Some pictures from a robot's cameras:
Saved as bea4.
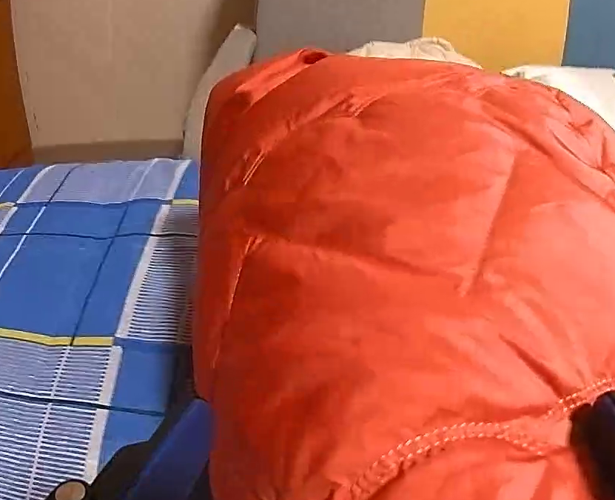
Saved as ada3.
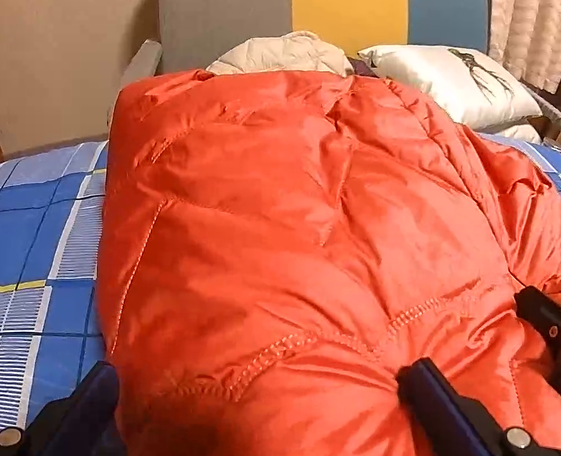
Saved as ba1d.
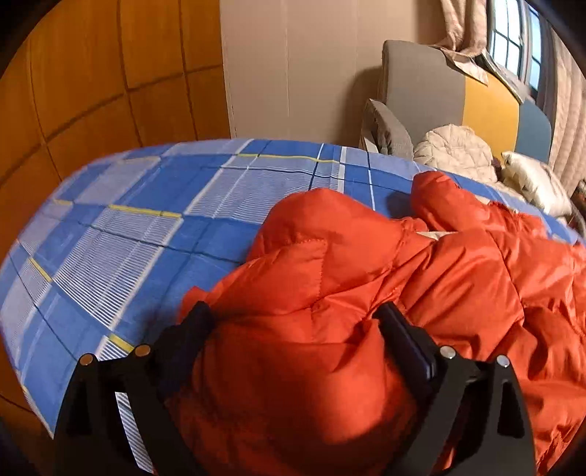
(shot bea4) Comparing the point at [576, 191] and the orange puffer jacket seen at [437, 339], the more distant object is the point at [576, 191].
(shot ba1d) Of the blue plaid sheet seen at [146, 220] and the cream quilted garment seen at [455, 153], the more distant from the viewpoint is the cream quilted garment.
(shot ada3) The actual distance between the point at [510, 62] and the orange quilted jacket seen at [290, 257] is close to 1648 millimeters.
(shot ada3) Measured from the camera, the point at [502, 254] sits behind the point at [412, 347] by 46 millimeters.
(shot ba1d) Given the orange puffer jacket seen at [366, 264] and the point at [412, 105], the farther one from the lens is the point at [412, 105].
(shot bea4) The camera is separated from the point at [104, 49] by 1327 millimeters.
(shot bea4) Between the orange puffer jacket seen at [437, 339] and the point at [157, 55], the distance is 1514 millimeters.
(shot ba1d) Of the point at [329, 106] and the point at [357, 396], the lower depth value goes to the point at [357, 396].
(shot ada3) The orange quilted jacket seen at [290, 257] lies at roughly 114 millimeters from the camera.
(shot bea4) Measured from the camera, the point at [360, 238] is 119 millimeters away.
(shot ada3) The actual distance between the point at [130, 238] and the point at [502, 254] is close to 182 millimeters.
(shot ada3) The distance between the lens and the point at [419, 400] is 90 millimeters.
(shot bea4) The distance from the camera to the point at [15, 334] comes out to 275 millimeters.
